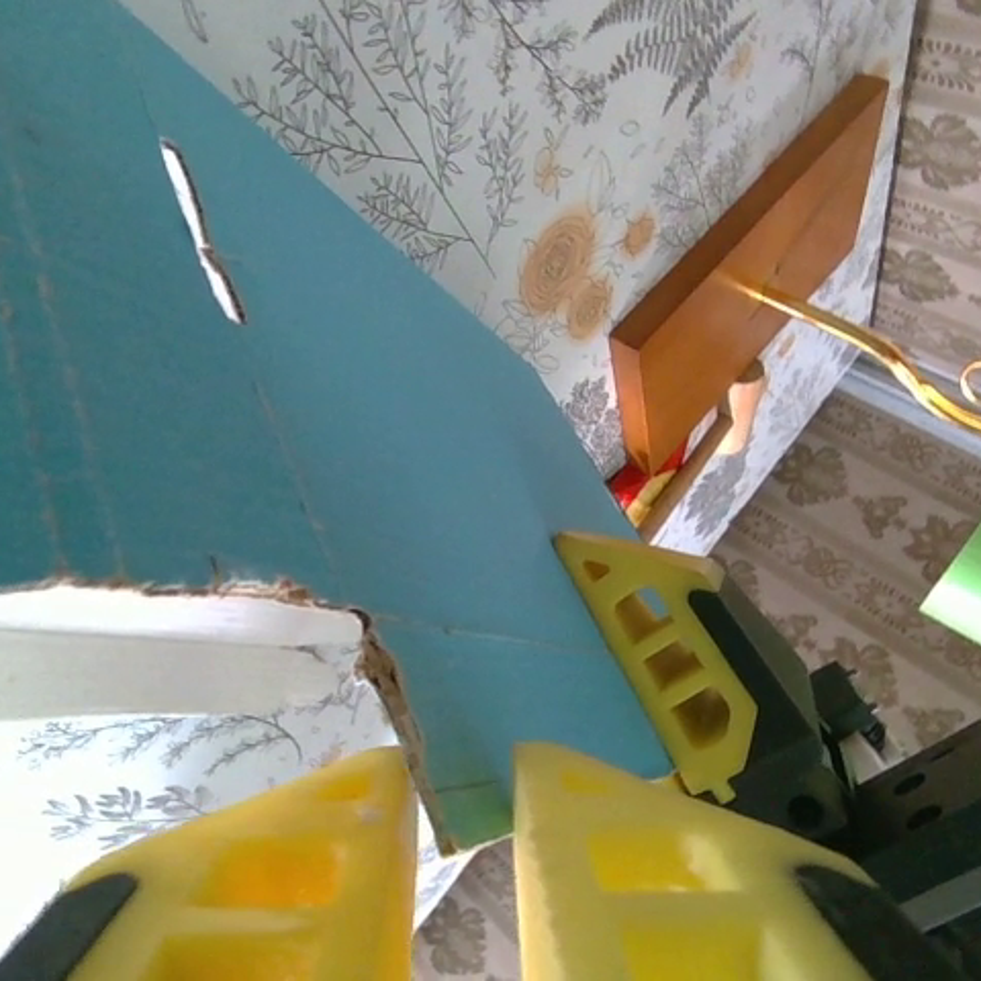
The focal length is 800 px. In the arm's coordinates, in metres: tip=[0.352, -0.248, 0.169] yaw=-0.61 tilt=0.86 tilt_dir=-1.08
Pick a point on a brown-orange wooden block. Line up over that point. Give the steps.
Brown-orange wooden block: pixel (751, 256)
Going straight down, the gripper lands at: (465, 783)
Gap right in the picture: about 0.339 m
Gap up in the picture: about -0.120 m, after correcting for the viewing angle (in raw pixels, the point is above the landing spot)
Picture right, in the arm's axes = (cos(yaw), sin(yaw)) = (cos(-0.61), sin(-0.61)) = (0.820, -0.573)
Picture up, in the arm's axes = (-sin(yaw), cos(yaw)) = (0.573, 0.820)
Move = gap right * picture right + gap up * picture up = 0.339 * (0.820, -0.573) + (-0.120) * (0.573, 0.820) = (0.209, -0.293) m
Goal = tip + move = (0.352, -0.248) + (0.209, -0.293) = (0.561, -0.541) m
Distance to move = sqrt(0.209^2 + (-0.293)^2) = 0.360 m
Lined up to begin with (within 0.02 m)? 0.360 >= 0.02, so no
